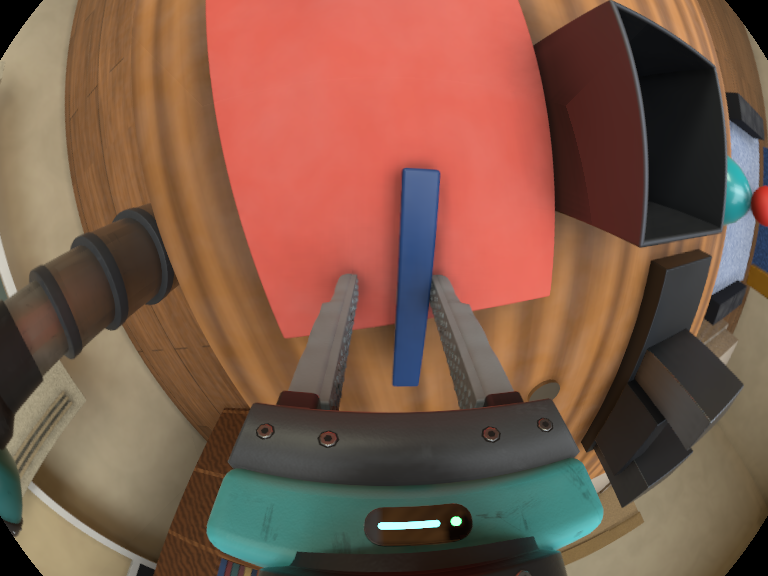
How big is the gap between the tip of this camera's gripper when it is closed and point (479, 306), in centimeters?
6.1

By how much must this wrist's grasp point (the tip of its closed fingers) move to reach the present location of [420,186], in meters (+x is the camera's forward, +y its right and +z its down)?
(-0.038, 0.013, -0.051)

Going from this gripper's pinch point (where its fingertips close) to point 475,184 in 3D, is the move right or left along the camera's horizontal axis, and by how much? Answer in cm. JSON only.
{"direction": "right", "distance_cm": 4.6}

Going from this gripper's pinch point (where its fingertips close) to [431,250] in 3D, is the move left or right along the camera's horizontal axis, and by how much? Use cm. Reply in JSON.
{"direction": "right", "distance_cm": 2.0}

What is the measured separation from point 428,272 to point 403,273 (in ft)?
0.05

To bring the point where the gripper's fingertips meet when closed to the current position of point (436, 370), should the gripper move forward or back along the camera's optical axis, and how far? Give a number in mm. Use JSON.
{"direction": "forward", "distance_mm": 60}

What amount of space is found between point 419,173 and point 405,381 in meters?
0.14

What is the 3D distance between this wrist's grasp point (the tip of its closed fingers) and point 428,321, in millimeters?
54

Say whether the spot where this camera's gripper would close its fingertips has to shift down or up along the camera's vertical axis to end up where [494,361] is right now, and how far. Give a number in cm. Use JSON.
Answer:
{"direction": "down", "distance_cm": 2.8}

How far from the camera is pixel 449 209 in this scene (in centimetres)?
14.7

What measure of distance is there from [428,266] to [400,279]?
0.058 ft

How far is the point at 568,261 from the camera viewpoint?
182 millimetres

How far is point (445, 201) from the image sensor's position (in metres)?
0.14

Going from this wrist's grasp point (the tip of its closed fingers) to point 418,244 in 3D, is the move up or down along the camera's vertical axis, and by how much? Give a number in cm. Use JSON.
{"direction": "up", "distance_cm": 2.3}

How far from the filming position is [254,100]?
11.7cm

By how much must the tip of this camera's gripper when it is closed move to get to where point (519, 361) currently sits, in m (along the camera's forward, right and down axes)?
(0.058, 0.122, 0.071)

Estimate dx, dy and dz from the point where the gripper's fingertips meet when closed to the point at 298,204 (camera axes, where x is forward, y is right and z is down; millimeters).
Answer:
(-23, -56, -47)

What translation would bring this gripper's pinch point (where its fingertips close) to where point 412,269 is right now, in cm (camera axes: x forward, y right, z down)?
(-1.8, 1.0, -0.9)

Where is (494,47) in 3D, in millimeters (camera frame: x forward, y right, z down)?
(101, 64, -138)

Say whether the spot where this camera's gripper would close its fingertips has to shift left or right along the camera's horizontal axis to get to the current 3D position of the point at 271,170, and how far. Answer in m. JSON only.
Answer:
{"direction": "left", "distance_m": 0.071}
